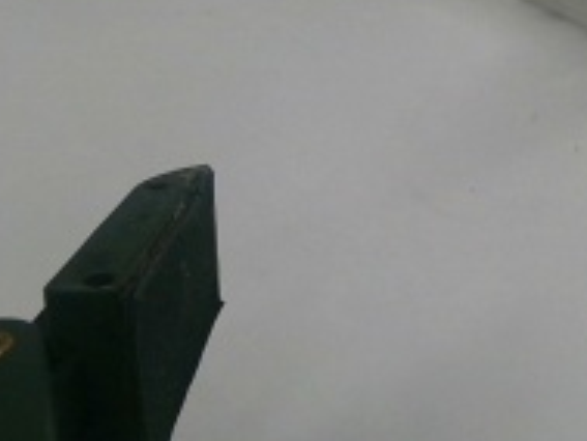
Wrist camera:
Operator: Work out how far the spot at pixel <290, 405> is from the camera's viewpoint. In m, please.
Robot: 0.177 metres
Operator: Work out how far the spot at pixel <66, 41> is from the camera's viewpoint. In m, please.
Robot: 0.291 metres
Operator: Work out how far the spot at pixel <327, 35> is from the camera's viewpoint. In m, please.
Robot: 0.301 metres
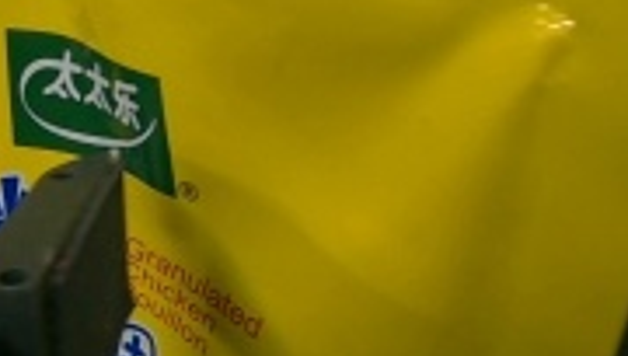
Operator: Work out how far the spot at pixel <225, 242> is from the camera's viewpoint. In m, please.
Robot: 0.108 metres
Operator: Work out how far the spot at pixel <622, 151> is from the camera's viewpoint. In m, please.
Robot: 0.077 metres
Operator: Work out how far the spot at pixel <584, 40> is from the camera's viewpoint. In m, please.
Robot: 0.076 metres
